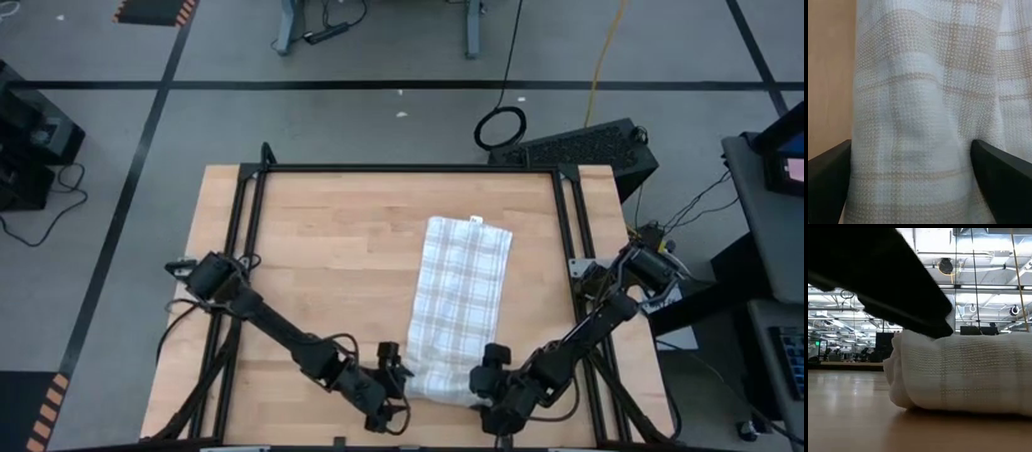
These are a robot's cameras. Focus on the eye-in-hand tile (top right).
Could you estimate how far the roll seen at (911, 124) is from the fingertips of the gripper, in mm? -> 26
